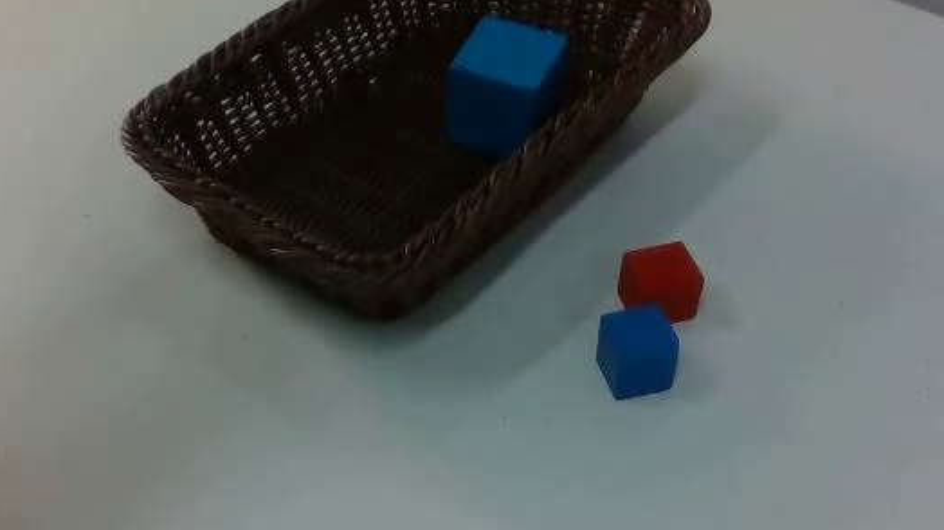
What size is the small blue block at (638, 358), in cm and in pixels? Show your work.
True span ≈ 3.9 cm
Opposite edges: (629, 310), (646, 394)
Span in the image = sqrt((646 - 629)^2 + (394 - 310)^2) = 86 px
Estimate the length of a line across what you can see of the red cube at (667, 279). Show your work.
True span ≈ 3.8 cm
Opposite edges: (620, 270), (701, 286)
Span in the image = sqrt((701 - 620)^2 + (286 - 270)^2) = 83 px
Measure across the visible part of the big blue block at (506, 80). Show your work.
True span ≈ 7.1 cm
Opposite edges: (487, 153), (521, 24)
Span in the image = sqrt((521 - 487)^2 + (153 - 24)^2) = 133 px
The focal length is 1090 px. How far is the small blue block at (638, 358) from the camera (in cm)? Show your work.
Depth = focal length * true span / span in the image = 1090 * 3.9 / 86 = 49.4 cm
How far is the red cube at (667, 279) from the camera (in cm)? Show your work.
Depth = focal length * true span / span in the image = 1090 * 3.8 / 83 = 49.9 cm
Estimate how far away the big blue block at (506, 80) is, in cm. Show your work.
Depth = focal length * true span / span in the image = 1090 * 7.1 / 133 = 58.2 cm
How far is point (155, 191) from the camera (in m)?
0.634
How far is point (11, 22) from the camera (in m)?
0.771
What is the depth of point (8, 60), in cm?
73.8
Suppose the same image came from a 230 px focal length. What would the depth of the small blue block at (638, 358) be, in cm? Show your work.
Depth = focal length * true span / span in the image = 230 * 3.9 / 86 = 10.4 cm
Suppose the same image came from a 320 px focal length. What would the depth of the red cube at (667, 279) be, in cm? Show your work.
Depth = focal length * true span / span in the image = 320 * 3.8 / 83 = 14.7 cm
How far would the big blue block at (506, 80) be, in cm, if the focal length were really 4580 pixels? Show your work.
Depth = focal length * true span / span in the image = 4580 * 7.1 / 133 = 244.5 cm
